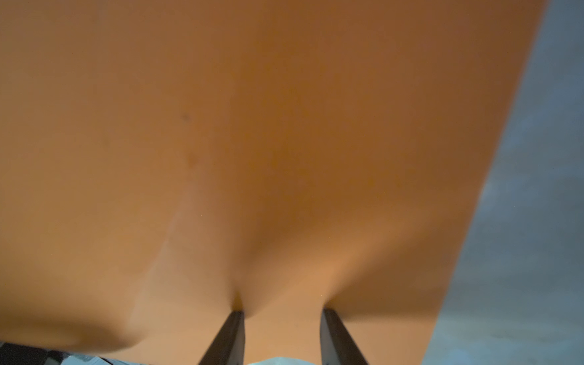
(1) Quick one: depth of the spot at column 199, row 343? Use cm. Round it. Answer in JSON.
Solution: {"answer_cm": 12}
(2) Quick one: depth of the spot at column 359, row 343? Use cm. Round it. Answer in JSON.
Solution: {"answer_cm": 10}
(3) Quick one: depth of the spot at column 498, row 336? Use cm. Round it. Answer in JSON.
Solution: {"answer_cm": 7}
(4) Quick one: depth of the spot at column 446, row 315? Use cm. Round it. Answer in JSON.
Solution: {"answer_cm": 8}
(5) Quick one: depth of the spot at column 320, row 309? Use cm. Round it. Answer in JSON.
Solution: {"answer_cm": 10}
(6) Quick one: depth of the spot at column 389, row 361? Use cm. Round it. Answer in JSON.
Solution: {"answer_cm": 10}
